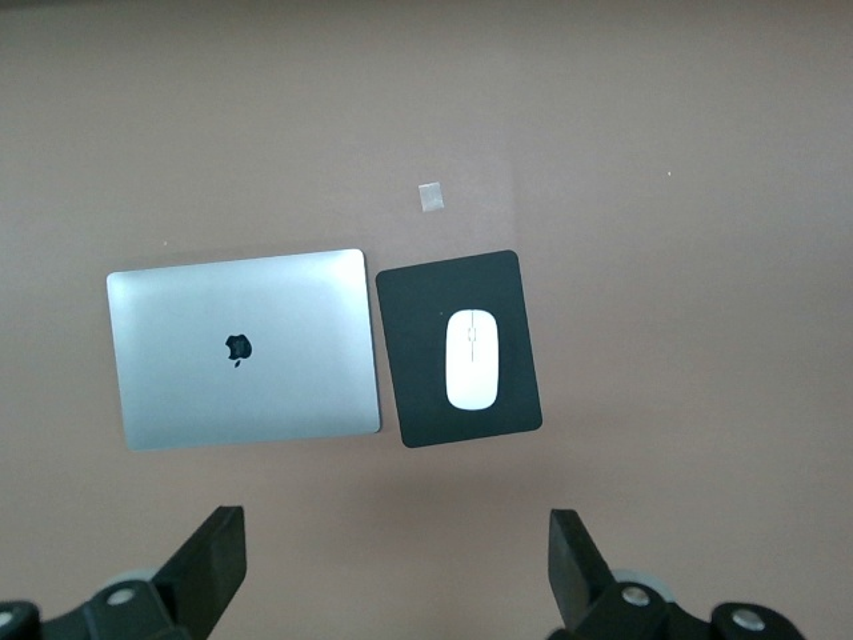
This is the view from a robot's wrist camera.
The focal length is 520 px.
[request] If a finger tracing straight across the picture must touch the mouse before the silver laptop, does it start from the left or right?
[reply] right
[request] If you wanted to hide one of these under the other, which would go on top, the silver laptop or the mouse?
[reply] the silver laptop
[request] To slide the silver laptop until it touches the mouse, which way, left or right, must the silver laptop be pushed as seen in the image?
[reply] right
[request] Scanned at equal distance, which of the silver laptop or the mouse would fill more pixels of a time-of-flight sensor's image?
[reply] the silver laptop
